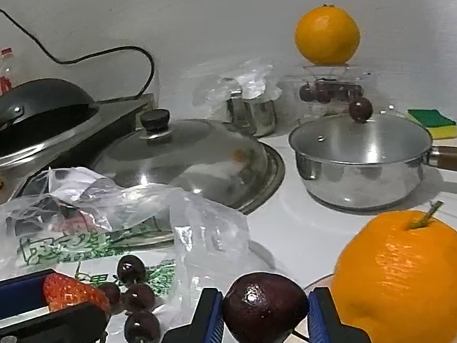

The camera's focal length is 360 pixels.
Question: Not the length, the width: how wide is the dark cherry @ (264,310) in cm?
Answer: Just about 2.6 cm.

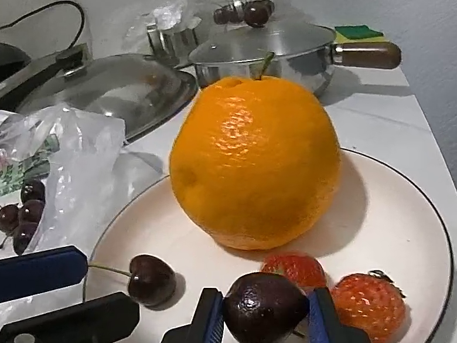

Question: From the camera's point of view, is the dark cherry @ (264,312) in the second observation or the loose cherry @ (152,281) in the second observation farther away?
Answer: The loose cherry.

